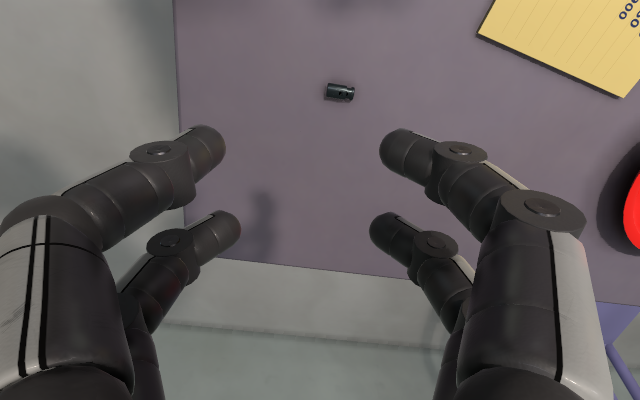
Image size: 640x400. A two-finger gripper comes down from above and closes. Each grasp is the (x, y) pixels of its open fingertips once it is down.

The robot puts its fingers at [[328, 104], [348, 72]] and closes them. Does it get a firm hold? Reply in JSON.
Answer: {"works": true}

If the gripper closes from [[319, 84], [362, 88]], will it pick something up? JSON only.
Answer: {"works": true}

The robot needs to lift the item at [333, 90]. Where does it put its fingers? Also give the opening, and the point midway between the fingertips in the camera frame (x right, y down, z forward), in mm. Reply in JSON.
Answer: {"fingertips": [[336, 107], [344, 72]], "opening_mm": 36, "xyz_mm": [21, -113, 354]}

